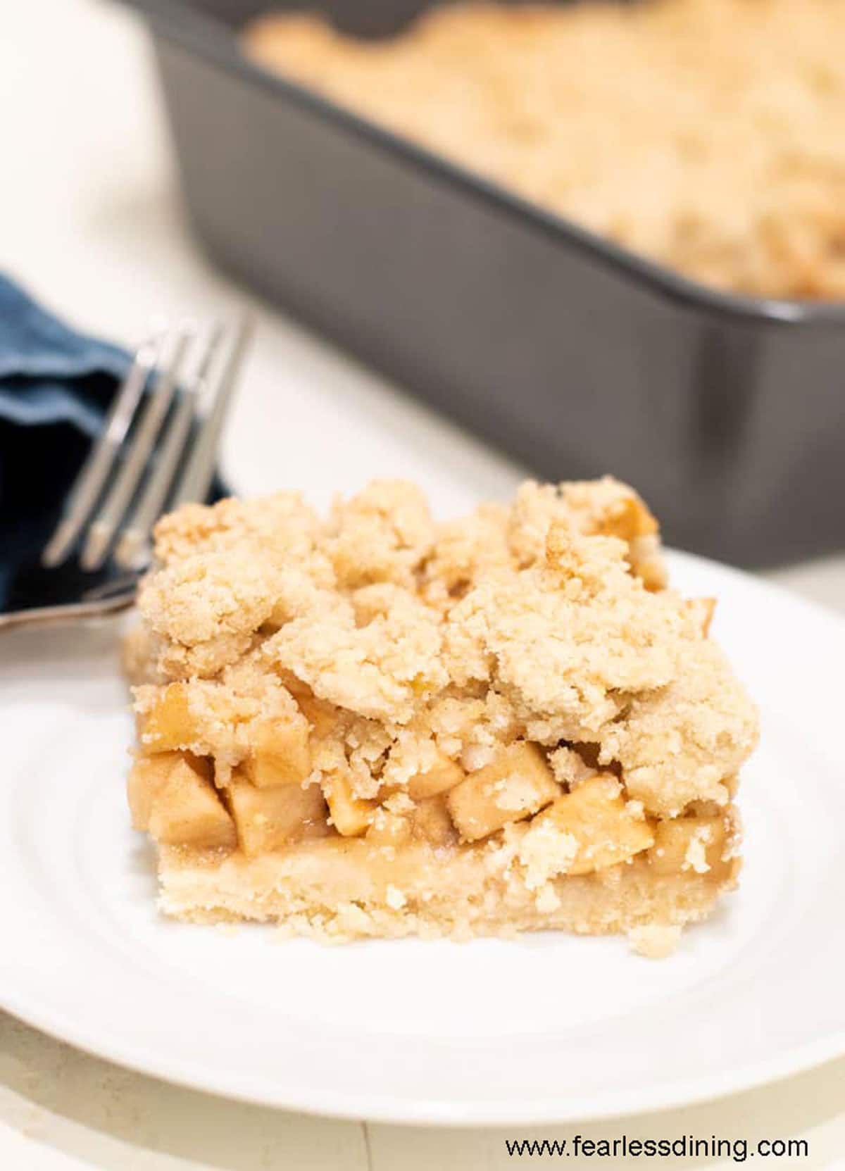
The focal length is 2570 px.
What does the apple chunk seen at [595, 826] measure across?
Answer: roughly 14 millimeters
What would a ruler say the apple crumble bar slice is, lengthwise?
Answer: roughly 75 millimeters
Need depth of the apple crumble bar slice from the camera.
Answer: roughly 311 millimeters
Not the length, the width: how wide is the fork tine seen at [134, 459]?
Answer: roughly 3 millimeters
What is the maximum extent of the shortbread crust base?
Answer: roughly 67 millimeters
